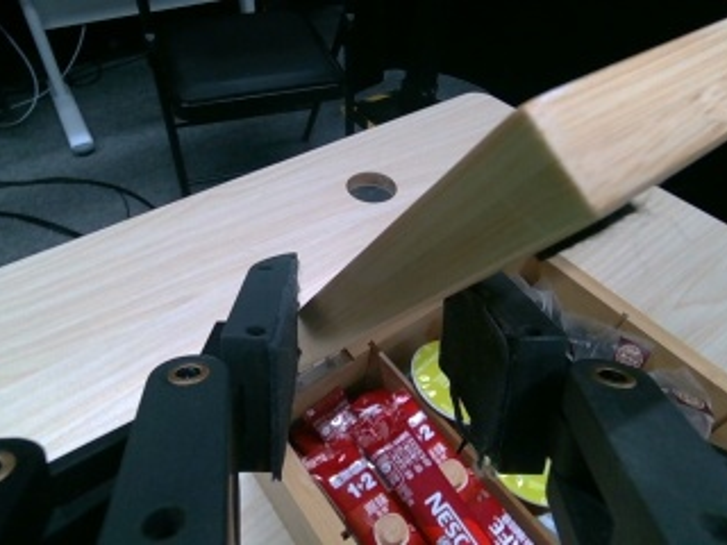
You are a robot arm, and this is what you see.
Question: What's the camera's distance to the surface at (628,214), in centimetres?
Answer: about 48.9 cm

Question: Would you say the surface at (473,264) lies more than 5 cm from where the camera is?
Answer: yes

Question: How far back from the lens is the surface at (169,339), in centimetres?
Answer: about 35.0 cm

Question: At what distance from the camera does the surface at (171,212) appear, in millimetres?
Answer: about 444 mm

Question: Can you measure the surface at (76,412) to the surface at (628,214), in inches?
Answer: about 19.6 in

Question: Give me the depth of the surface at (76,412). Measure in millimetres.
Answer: about 305 mm

